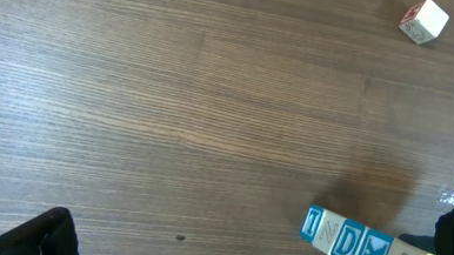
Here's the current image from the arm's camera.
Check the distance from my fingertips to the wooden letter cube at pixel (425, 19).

The gap is 33.6 cm.

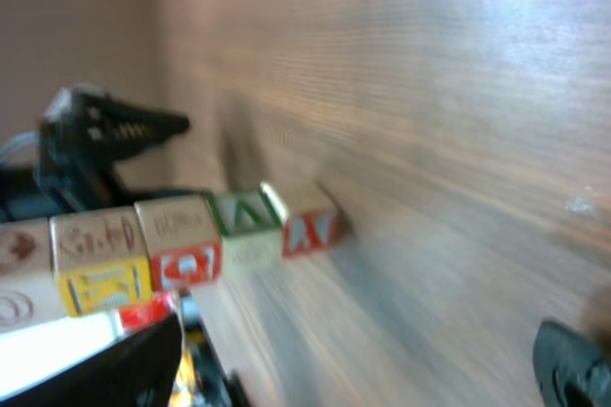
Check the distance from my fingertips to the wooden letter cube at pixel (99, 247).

The gap is 11.0 cm.

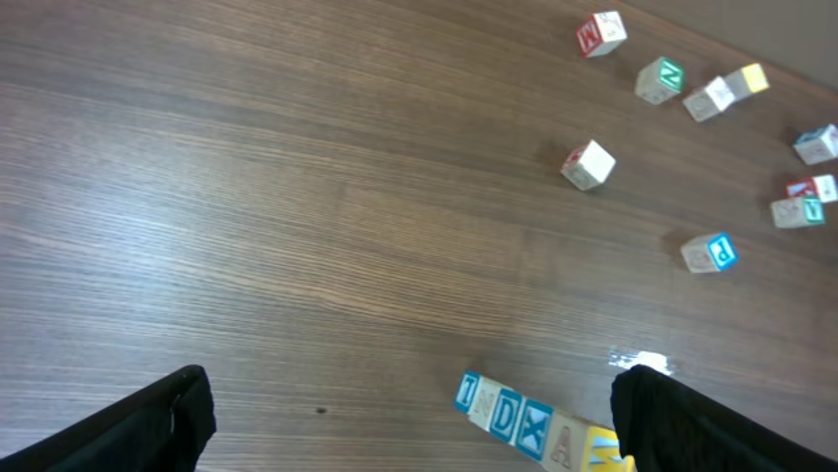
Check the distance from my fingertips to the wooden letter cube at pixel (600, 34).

The gap is 42.6 cm.

